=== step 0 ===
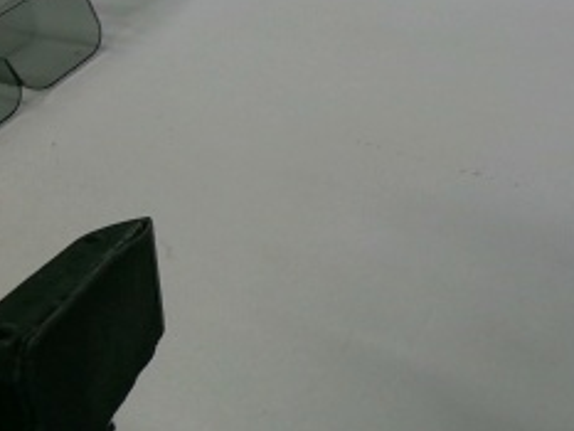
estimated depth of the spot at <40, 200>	24 cm.
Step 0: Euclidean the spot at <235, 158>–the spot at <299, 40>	10 cm.
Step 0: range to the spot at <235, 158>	23 cm.
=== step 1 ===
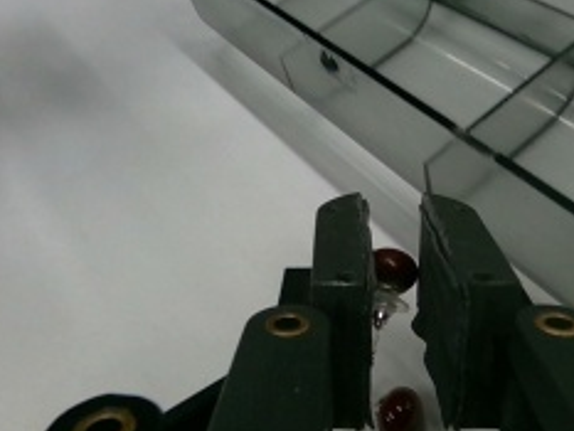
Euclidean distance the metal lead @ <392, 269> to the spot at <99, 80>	17 cm.
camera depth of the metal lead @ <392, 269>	9 cm.
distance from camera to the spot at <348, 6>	20 cm.
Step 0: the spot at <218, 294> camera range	18 cm.
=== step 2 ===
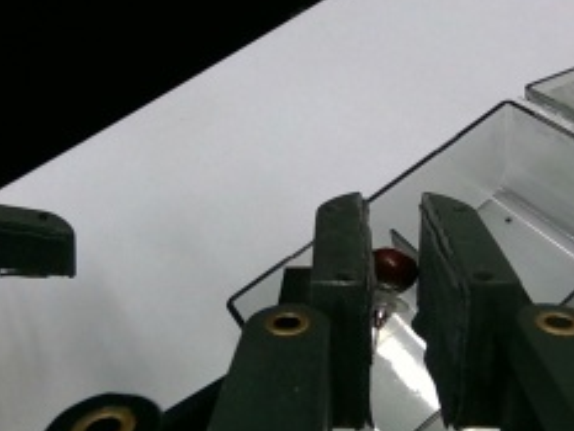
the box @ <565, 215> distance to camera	19 cm.
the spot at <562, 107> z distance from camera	17 cm.
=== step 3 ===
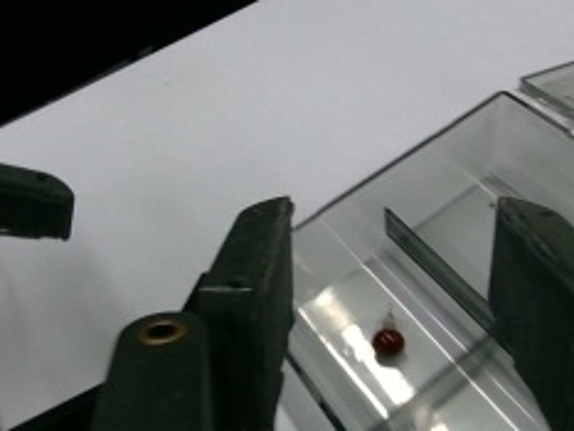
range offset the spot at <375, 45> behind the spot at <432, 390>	14 cm.
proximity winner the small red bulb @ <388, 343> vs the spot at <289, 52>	The small red bulb @ <388, 343>.
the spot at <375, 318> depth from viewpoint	20 cm.
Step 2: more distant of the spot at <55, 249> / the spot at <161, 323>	The spot at <161, 323>.
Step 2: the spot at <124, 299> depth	25 cm.
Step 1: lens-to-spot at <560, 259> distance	10 cm.
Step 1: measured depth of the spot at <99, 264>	16 cm.
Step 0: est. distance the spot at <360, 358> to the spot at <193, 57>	20 cm.
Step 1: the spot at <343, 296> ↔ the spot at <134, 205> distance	12 cm.
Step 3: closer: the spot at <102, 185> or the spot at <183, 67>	The spot at <102, 185>.
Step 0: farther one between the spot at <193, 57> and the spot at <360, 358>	The spot at <193, 57>.
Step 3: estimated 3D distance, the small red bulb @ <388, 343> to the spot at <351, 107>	13 cm.
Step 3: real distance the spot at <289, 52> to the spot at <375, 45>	5 cm.
